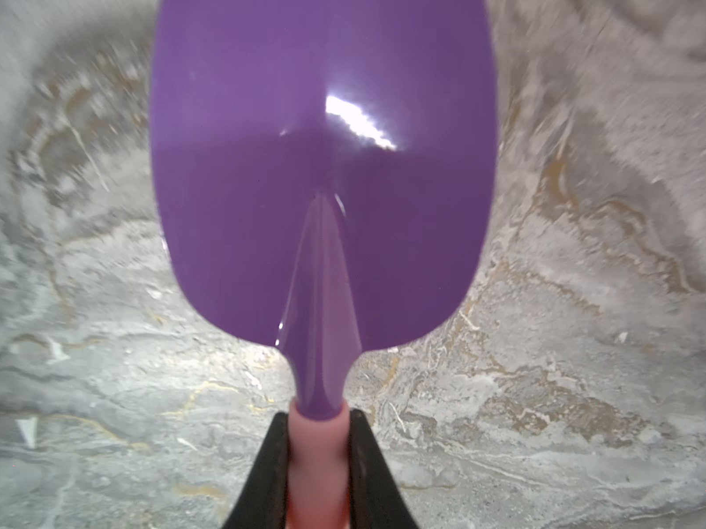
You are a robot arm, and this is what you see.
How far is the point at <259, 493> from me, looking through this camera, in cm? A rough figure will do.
I'd say 6cm.

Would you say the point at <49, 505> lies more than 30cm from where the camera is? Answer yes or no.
No.

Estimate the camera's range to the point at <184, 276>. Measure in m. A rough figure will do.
It's 0.14m away.

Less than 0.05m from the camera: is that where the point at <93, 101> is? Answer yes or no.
No.

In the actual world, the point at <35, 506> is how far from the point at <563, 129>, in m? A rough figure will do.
My estimate is 0.36m.

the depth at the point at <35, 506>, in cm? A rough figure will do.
16cm from the camera.

